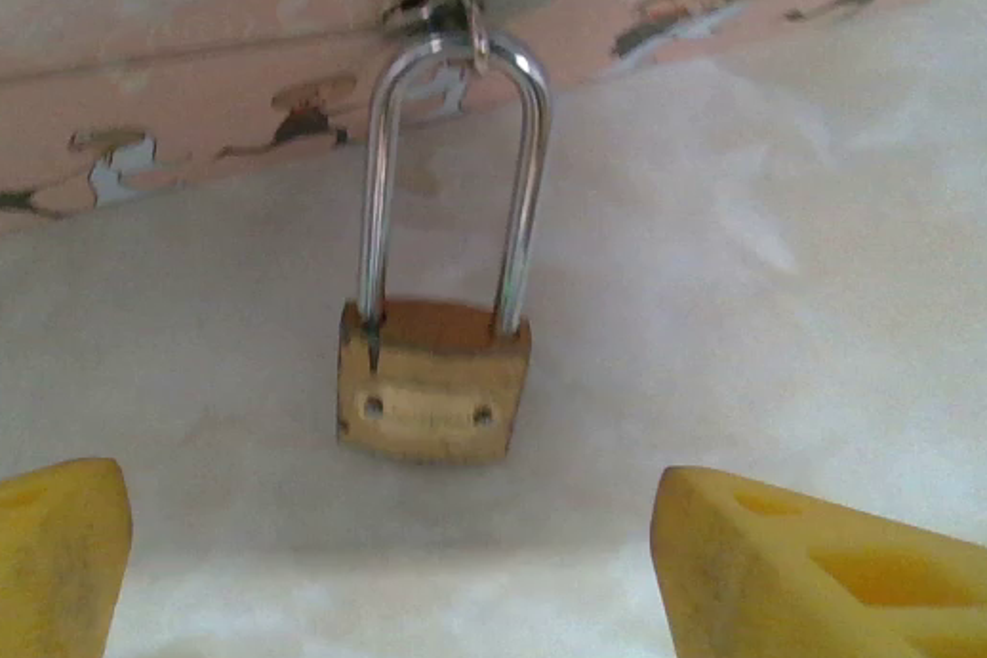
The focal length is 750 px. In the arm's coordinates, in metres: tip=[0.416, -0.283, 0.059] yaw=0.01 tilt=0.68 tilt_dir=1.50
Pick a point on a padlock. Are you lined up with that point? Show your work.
Padlock: pixel (433, 378)
Spot straight below the gripper: (375, 471)
Offset right in the image ≈ 0.008 m
Offset up in the image ≈ 0.016 m
Image right, in the arm's axes = (cos(yaw), sin(yaw)) = (cos(0.01), sin(0.01)) = (1.000, 0.010)
Image up, in the arm's axes = (-sin(yaw), cos(yaw)) = (-0.010, 1.000)
Move = offset right × image right + offset up × image up = 0.008 × (1.000, 0.010) + 0.016 × (-0.010, 1.000) = (0.008, 0.016) m
New position = tip + move = (0.416, -0.283) + (0.008, 0.016) = (0.424, -0.267) m
Distance to move = √(0.008² + 0.016²) = 0.018 m
Lined up (within 0.02 m)? 0.018 < 0.02, so yes
